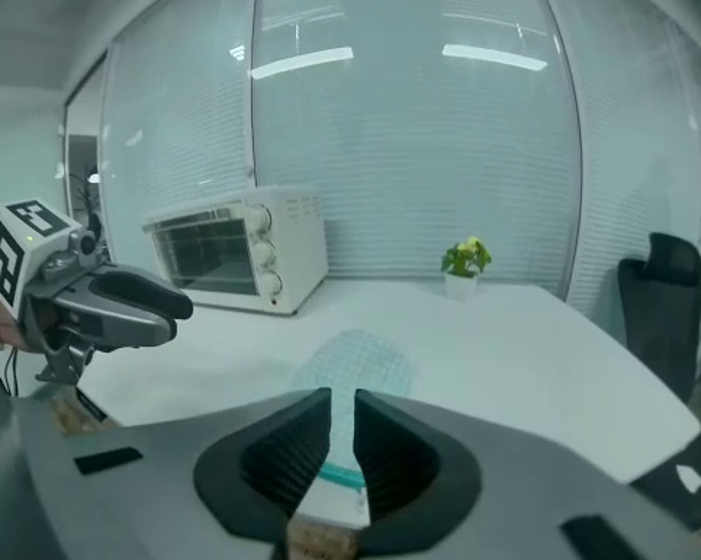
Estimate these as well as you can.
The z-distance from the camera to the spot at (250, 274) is 43.6 centimeters.
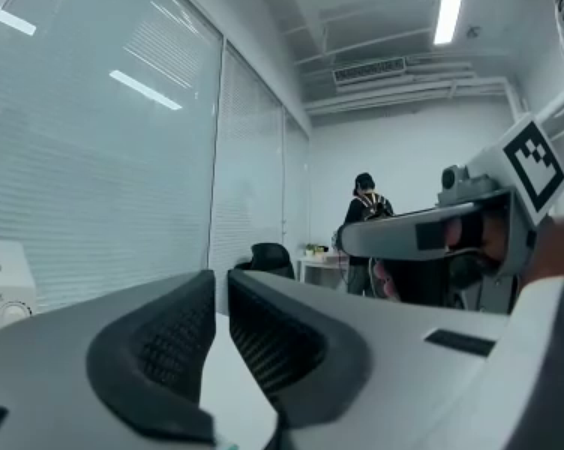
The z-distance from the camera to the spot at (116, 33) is 46.2 centimeters.
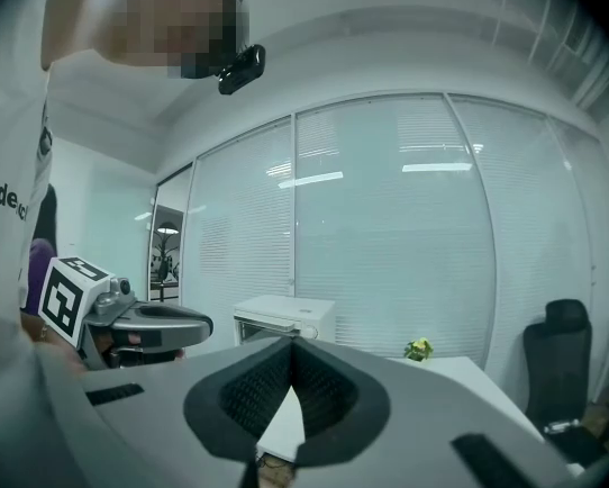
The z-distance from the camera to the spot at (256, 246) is 104.7 centimeters.
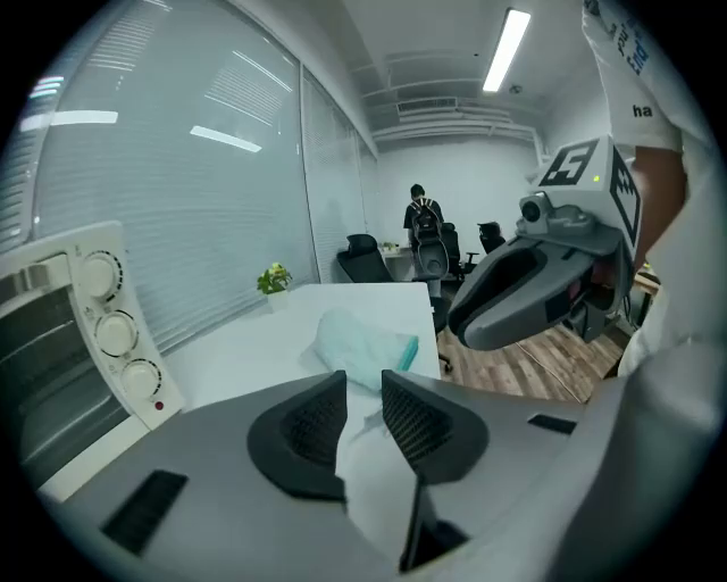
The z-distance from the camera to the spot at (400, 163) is 255.1 centimeters.
